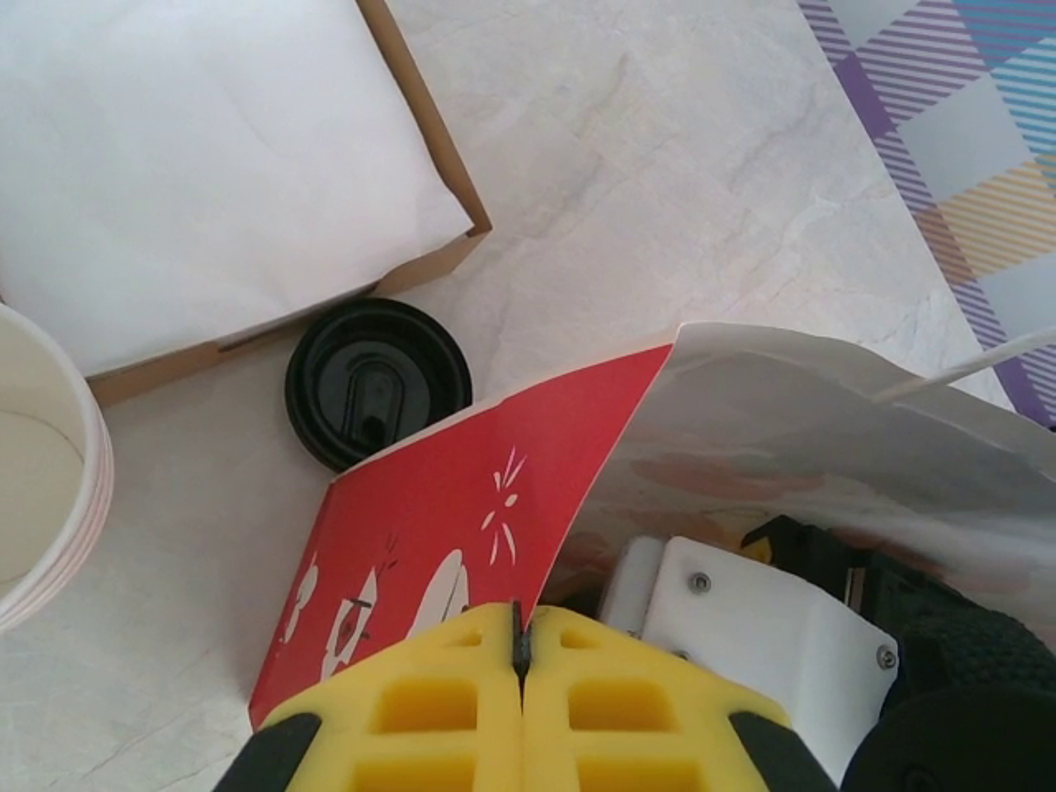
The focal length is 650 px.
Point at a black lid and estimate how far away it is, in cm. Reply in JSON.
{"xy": [375, 372], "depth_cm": 32.6}
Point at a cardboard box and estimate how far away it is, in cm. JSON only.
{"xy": [116, 386], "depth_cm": 26.9}
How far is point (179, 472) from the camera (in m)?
0.296
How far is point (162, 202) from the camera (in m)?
0.278
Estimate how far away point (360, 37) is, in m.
0.334
